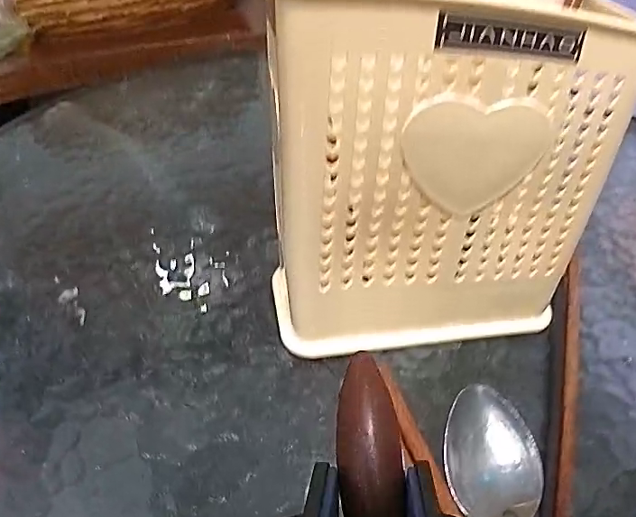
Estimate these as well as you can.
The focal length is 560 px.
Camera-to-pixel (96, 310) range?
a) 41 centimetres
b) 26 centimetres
b
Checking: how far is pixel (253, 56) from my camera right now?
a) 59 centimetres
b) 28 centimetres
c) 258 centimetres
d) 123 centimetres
a
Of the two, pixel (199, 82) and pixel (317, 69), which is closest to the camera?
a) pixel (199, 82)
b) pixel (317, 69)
b
